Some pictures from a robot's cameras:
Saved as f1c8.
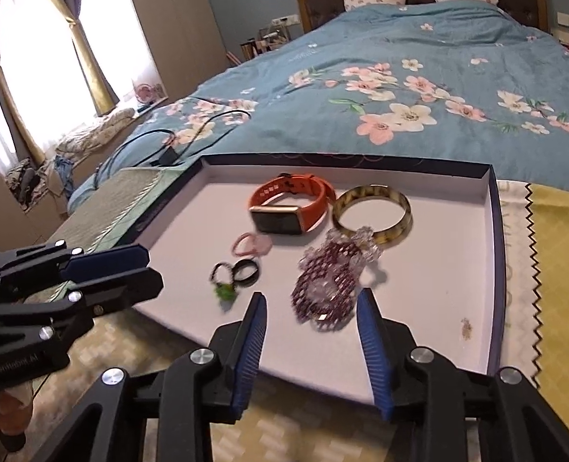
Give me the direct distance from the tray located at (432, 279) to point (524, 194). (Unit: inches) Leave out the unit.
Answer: 4.6
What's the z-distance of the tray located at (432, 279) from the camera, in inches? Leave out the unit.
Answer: 6.9
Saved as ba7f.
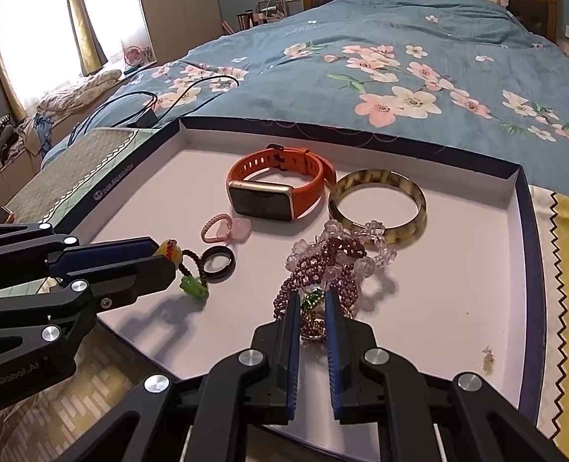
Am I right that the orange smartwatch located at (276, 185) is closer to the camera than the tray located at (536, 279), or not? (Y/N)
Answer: N.
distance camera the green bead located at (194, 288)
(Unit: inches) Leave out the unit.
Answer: 6.3
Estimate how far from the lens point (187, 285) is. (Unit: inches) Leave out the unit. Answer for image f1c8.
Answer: 9.2
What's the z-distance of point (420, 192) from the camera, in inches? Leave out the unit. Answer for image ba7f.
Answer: 7.0
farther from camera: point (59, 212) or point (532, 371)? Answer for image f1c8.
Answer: point (59, 212)
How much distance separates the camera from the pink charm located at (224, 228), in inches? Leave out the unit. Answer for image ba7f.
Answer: 7.4
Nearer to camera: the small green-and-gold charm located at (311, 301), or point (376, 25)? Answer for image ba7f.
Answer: small green-and-gold charm located at (311, 301)
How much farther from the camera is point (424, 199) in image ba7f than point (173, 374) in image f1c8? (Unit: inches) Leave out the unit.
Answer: 4.0
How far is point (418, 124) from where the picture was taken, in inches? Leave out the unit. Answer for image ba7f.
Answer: 14.9
